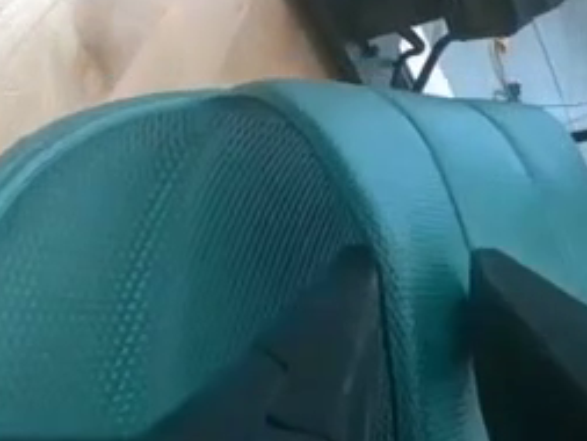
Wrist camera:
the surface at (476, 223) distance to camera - 112 millimeters
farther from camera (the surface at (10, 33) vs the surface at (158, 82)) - the surface at (158, 82)
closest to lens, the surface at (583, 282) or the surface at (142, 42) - the surface at (583, 282)
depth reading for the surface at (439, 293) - 99 millimeters
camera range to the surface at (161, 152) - 114 millimeters
